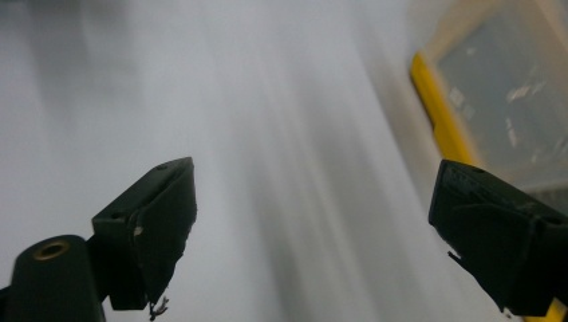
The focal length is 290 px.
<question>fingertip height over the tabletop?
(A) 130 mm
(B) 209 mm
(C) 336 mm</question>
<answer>A</answer>
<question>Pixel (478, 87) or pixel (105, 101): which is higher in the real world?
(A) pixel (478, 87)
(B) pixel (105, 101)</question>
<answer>A</answer>
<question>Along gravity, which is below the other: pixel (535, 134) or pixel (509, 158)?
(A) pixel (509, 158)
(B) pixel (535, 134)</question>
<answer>A</answer>
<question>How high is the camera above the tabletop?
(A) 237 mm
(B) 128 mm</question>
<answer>A</answer>
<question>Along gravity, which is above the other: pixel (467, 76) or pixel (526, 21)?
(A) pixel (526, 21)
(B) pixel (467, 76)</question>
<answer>A</answer>
